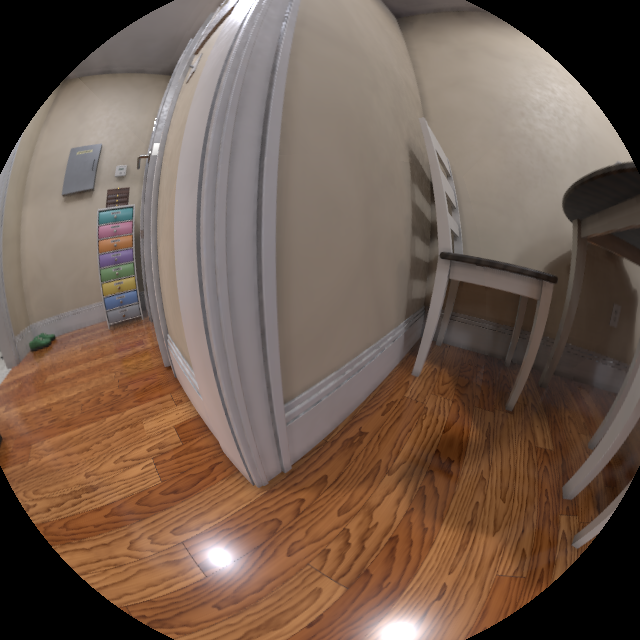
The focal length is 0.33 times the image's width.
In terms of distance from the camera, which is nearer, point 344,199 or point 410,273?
point 344,199

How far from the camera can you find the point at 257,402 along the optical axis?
0.937 feet

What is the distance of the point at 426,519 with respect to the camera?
0.782 ft

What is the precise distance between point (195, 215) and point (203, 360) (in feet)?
0.606

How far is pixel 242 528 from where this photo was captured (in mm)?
231

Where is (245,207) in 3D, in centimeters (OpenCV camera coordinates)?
(-8.4, -12.7, 20.5)

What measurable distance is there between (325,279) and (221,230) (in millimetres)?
209

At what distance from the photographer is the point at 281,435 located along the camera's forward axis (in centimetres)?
33.1

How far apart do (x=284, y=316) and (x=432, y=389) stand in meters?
0.619

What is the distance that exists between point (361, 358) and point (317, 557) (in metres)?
0.471

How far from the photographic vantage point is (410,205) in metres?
0.640

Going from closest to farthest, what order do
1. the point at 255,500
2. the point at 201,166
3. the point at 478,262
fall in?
the point at 201,166 → the point at 255,500 → the point at 478,262

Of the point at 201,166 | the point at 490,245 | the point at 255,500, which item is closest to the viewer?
the point at 201,166

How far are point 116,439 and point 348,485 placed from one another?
0.633 metres

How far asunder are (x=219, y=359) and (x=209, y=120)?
28.6 cm

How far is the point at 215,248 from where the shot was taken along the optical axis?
191 millimetres

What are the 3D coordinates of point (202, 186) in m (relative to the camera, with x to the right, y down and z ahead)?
(-0.122, -0.139, 0.166)

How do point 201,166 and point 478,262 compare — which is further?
point 478,262

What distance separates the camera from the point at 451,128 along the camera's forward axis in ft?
2.098

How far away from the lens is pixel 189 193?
0.186 m

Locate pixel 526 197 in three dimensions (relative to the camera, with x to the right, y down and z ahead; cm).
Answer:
(98.4, -58.4, 53.5)

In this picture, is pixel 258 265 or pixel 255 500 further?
pixel 255 500

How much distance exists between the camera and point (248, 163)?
188 millimetres
